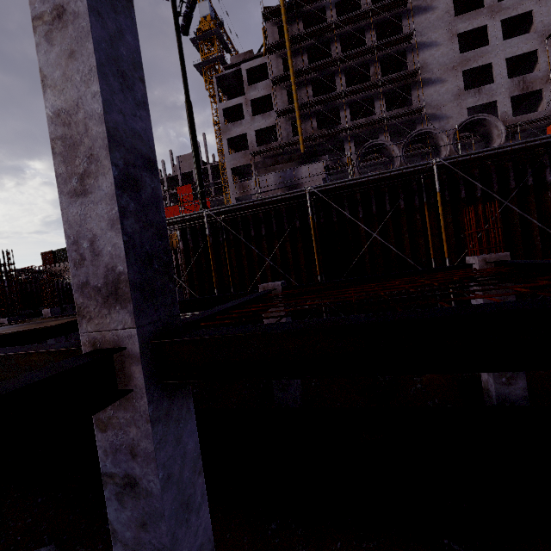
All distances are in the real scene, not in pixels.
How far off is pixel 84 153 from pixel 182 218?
890cm

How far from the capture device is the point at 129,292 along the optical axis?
2262mm

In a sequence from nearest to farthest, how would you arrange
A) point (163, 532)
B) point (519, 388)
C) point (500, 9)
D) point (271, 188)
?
point (163, 532), point (519, 388), point (271, 188), point (500, 9)

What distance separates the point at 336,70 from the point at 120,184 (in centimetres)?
4000

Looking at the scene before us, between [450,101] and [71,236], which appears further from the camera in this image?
[450,101]

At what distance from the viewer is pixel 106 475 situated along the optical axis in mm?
2426

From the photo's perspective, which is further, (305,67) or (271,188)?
(305,67)

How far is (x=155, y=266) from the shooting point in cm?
258

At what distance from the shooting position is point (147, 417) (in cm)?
228

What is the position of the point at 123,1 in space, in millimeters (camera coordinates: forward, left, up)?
(2650, 1462, 2638)

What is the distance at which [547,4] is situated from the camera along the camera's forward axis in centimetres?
2773

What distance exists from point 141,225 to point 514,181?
471 inches

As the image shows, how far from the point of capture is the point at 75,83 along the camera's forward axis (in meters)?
2.29

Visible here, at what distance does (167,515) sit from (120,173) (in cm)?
290

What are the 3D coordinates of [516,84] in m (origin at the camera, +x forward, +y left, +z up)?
(28.70, -25.16, 19.87)

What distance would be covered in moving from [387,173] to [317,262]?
382 cm

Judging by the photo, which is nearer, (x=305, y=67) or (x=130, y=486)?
(x=130, y=486)

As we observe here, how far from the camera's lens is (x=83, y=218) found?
2.34 metres

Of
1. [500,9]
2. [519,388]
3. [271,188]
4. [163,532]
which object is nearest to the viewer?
[163,532]

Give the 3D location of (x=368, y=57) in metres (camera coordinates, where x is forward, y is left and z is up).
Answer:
(32.16, -10.90, 25.47)

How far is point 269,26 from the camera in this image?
34875 mm

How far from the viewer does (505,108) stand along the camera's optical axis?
29.0 meters

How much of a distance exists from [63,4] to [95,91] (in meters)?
0.80
